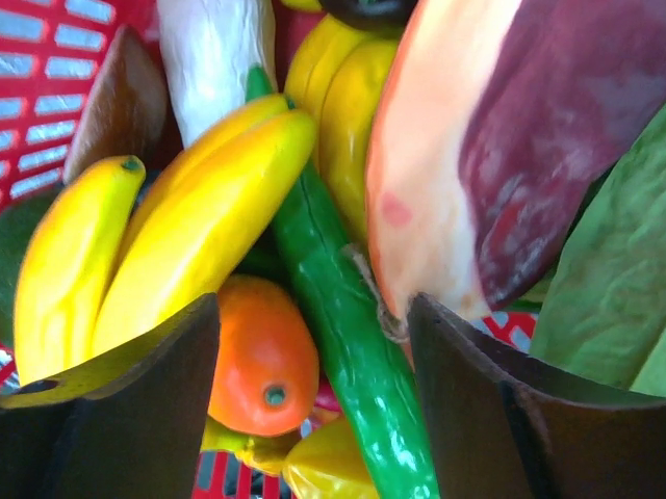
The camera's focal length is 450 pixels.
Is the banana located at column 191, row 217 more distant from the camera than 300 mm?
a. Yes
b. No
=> b.
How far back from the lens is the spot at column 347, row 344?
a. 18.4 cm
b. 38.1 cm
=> a.
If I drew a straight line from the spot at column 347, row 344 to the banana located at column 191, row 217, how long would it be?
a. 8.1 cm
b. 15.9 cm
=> a.
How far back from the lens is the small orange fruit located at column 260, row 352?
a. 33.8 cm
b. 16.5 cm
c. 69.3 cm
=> b.
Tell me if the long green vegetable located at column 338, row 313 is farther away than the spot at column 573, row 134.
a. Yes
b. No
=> a.
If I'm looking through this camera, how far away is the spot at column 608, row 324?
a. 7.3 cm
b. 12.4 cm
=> b.
